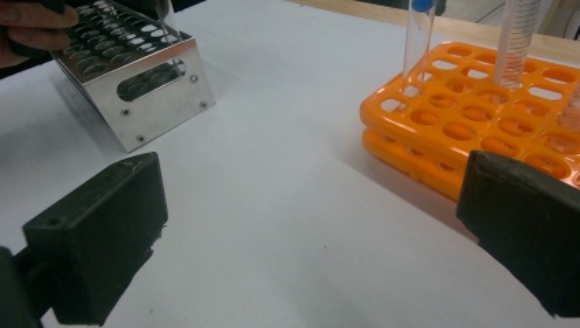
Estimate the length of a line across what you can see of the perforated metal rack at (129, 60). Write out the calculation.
Physical span ≈ 9.7 cm
Edge pixels: (90, 99), (176, 31)
Apparent span = √((176 − 90)² + (99 − 31)²) = 110 px
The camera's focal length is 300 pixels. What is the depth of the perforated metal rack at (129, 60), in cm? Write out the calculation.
Distance = focal length × physical span ÷ apparent span = 300 × 9.7 ÷ 110 = 26.5 cm
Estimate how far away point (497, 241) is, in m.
0.073
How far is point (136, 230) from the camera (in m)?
0.073
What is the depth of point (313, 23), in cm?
43.8
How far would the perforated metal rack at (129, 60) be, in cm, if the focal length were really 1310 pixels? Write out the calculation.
Distance = focal length × physical span ÷ apparent span = 1310 × 9.7 ÷ 110 = 115.5 cm
